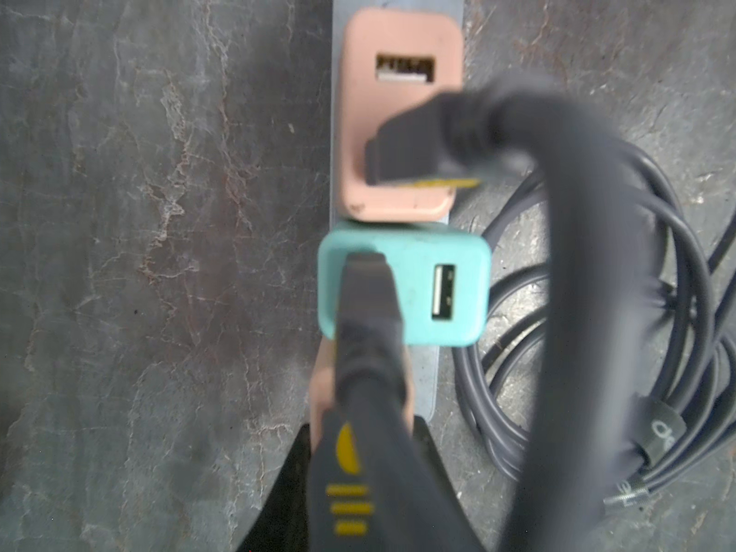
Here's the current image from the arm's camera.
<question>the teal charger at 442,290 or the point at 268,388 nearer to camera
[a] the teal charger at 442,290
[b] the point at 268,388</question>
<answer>[a]</answer>
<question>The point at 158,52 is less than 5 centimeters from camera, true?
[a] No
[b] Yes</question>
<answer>[a]</answer>
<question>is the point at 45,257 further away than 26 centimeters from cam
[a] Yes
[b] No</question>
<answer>[b]</answer>
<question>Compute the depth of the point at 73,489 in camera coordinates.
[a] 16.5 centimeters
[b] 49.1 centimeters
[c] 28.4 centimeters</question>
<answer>[a]</answer>
